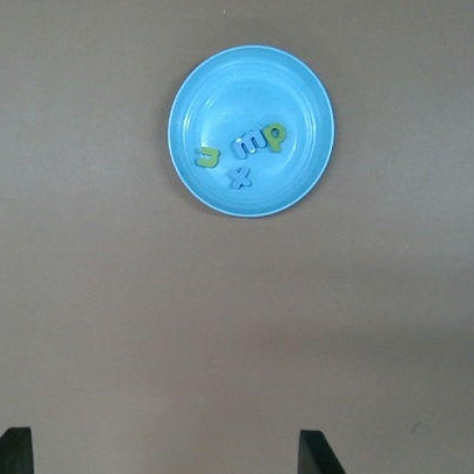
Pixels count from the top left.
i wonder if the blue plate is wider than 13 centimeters Yes
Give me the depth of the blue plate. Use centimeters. About 55.5 centimeters
